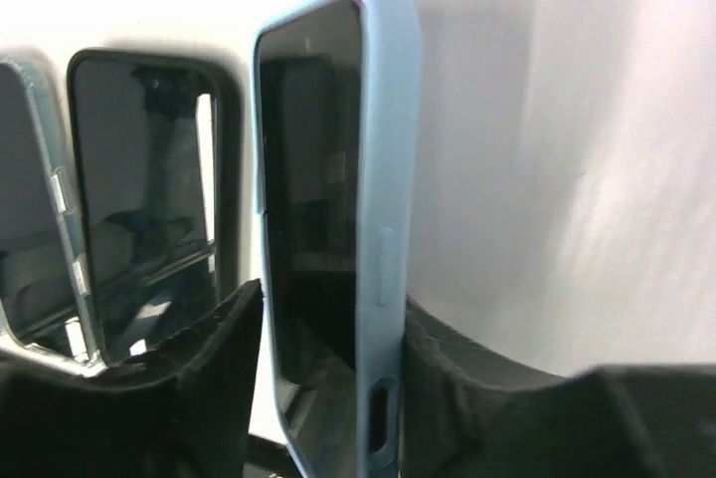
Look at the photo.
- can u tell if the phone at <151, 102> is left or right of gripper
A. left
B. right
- A
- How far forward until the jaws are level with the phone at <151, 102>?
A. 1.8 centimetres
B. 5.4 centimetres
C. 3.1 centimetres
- B
